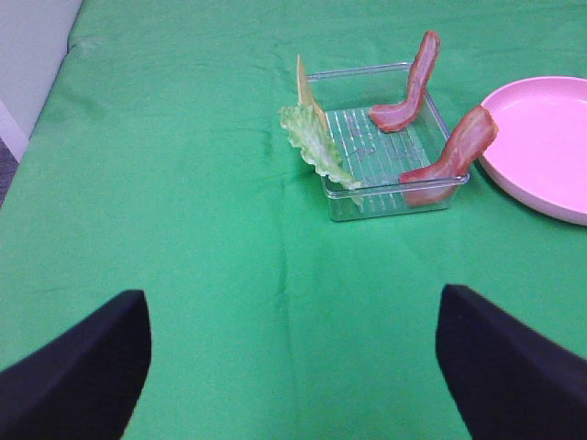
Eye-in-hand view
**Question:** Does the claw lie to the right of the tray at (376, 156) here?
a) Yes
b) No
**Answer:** b) No

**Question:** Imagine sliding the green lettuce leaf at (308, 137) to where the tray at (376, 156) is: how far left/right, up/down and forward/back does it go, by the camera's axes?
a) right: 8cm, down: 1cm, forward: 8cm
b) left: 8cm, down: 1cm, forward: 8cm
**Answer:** a) right: 8cm, down: 1cm, forward: 8cm

